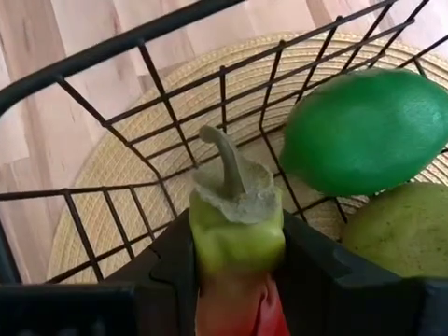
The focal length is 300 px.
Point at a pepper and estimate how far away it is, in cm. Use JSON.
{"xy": [235, 208], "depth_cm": 8.2}
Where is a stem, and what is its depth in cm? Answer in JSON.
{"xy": [213, 135], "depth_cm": 9.5}
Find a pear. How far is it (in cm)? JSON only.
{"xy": [424, 230], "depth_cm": 14.2}
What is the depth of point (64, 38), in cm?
21.8
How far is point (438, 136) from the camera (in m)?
0.14
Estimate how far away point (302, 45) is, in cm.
21.7
